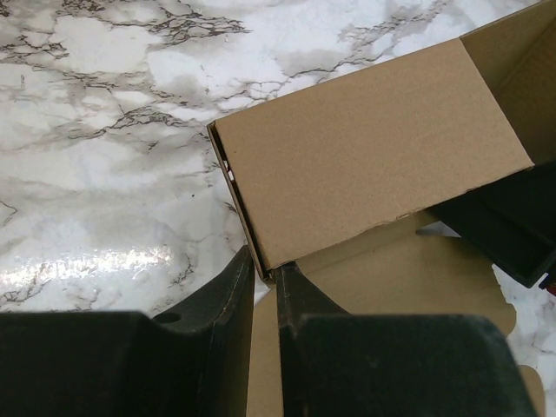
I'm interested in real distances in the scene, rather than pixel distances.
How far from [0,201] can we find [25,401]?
21.0 centimetres

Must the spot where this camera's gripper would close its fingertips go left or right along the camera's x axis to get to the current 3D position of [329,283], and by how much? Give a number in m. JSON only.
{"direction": "right", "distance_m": 0.038}

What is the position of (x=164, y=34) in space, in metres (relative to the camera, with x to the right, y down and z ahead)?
(-0.080, -0.124, 0.234)

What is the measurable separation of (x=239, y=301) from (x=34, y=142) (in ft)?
0.604

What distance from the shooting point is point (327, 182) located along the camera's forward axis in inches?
4.71

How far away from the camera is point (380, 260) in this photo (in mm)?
219

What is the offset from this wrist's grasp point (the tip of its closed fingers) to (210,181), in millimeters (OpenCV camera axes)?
(-39, -39, 71)

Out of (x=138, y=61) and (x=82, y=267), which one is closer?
(x=82, y=267)

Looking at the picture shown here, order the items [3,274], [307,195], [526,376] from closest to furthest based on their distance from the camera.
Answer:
[307,195]
[3,274]
[526,376]

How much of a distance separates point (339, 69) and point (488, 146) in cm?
17.0

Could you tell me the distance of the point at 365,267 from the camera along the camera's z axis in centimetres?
21.8

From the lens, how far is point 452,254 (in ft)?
0.726

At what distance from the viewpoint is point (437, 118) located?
124 mm

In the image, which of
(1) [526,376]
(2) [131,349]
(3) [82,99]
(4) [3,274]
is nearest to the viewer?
(2) [131,349]

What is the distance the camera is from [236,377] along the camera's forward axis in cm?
8.9

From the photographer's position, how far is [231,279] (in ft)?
0.345

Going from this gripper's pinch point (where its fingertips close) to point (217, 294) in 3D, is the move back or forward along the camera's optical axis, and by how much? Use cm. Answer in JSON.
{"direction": "back", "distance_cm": 5.7}

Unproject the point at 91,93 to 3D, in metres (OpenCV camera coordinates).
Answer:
(-0.120, -0.076, 0.213)

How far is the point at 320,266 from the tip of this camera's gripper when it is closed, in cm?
7.5

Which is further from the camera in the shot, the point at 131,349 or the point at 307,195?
the point at 307,195

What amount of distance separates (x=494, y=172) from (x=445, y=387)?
0.368 ft

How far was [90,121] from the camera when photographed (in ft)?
0.688

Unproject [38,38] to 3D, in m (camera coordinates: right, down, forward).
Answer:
(-0.153, -0.110, 0.213)

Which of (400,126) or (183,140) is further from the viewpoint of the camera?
(183,140)

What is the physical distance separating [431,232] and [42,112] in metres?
0.256

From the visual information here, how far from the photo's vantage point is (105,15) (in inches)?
8.93

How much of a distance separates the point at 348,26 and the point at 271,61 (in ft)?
0.256
